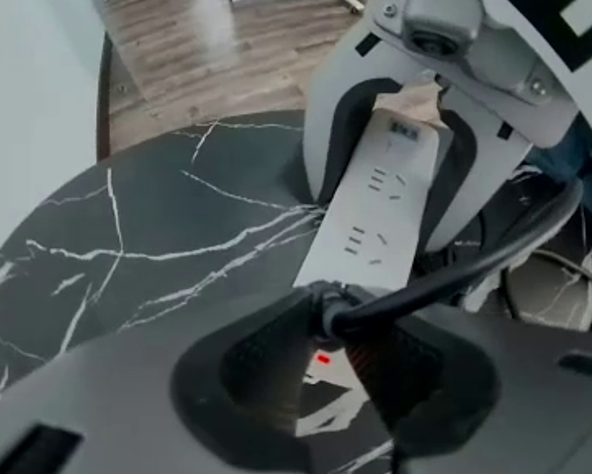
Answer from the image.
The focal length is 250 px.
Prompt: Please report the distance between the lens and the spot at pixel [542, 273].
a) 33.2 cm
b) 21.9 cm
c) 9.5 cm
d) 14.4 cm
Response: d)

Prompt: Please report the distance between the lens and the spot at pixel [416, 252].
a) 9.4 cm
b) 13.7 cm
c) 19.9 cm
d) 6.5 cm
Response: b)

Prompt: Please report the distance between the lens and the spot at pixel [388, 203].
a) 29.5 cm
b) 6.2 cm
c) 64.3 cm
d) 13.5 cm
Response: d)

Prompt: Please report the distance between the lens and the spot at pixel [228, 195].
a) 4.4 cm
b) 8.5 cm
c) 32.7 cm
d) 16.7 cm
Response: d)

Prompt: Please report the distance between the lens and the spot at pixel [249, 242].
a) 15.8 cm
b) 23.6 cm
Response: a)

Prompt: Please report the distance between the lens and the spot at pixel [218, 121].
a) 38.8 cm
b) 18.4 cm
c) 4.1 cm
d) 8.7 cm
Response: b)

